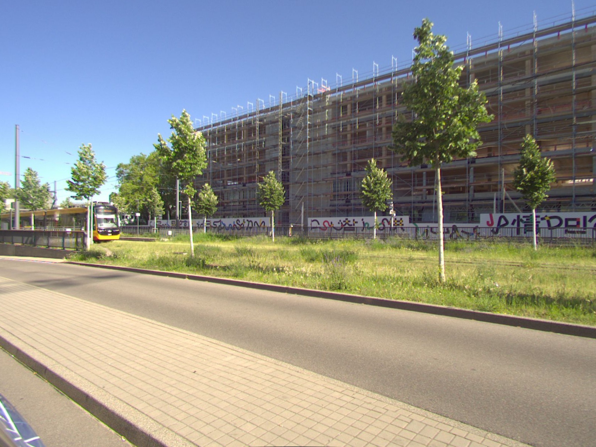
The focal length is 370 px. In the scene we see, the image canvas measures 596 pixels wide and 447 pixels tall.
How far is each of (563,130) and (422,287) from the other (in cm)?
3687

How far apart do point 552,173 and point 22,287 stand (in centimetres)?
2348

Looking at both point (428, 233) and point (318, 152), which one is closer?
point (428, 233)

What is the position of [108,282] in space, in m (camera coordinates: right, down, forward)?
(-5.46, 1.65, 10.68)

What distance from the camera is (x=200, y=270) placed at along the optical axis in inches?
471

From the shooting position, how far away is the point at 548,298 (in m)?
7.01

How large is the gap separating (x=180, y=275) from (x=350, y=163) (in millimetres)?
41453

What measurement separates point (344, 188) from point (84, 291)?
150 ft

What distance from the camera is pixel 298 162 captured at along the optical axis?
53884 millimetres

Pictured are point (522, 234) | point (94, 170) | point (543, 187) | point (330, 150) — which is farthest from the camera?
point (330, 150)

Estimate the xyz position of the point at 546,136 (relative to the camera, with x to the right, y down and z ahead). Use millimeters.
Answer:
(23836, -8082, 35730)

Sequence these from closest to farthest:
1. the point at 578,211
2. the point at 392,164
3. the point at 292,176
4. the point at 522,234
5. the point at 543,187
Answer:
the point at 543,187, the point at 522,234, the point at 578,211, the point at 392,164, the point at 292,176

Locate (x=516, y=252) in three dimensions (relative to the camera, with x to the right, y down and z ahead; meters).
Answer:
(11.80, 1.53, 20.08)

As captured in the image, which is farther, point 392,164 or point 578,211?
point 392,164

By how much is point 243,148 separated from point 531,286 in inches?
2398

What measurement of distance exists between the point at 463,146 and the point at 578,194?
115ft

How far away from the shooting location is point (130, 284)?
10.2 metres

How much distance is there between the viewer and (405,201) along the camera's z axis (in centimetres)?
4654

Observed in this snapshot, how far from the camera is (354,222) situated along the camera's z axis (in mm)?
47200

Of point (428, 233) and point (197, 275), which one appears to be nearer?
point (197, 275)

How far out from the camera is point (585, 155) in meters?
34.3

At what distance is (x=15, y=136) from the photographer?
31124mm

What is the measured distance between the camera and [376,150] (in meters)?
50.3
